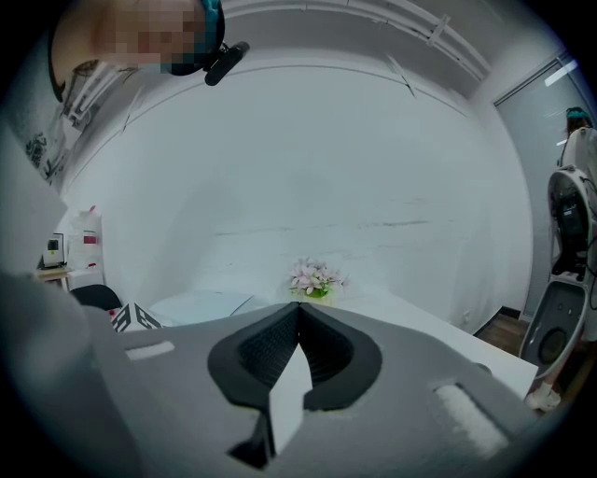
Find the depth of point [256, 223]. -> Roughly 55.0 centimetres.
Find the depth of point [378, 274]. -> Roughly 55.1 centimetres.
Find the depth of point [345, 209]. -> Roughly 55.4 centimetres.
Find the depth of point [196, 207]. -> Roughly 54.5 centimetres.
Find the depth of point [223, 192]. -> Roughly 54.8 centimetres.
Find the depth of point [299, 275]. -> Roughly 44.0 centimetres.
